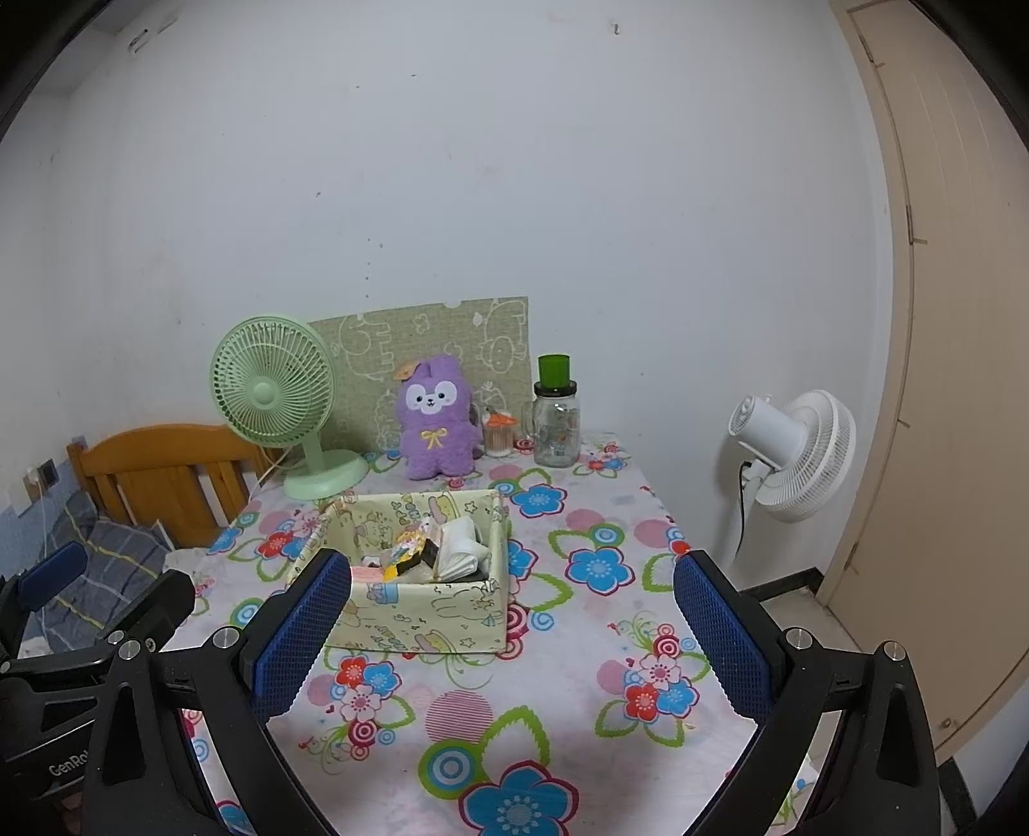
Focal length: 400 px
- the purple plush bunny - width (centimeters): 13
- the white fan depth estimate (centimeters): 64
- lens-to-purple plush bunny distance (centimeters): 68
